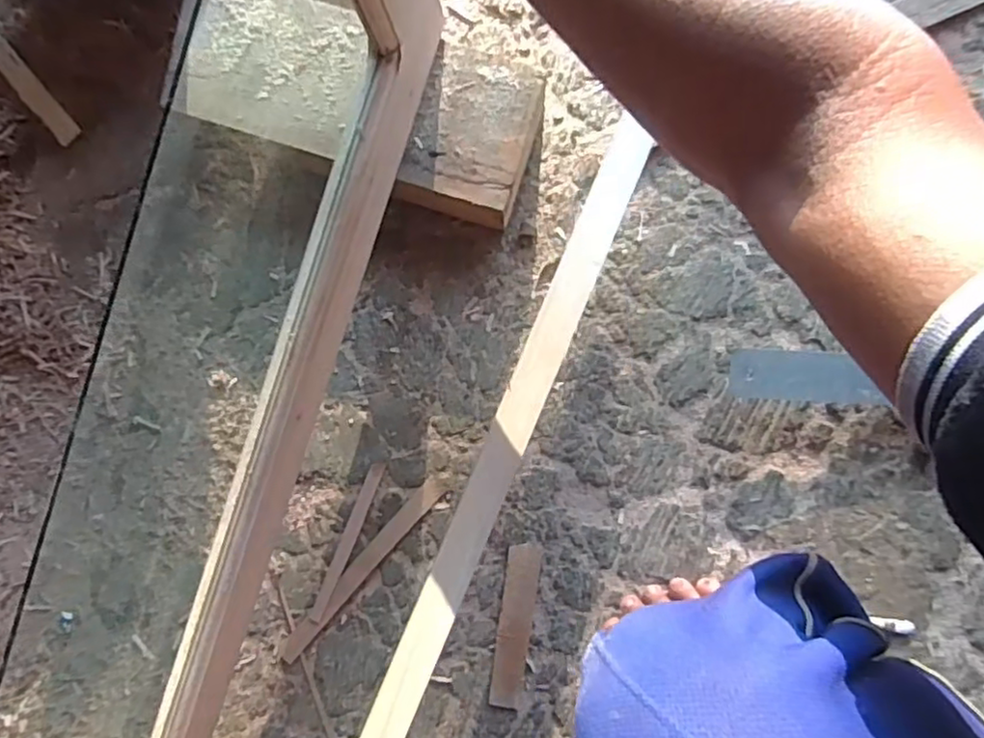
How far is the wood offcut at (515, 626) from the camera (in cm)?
60.4
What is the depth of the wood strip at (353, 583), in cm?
62.1
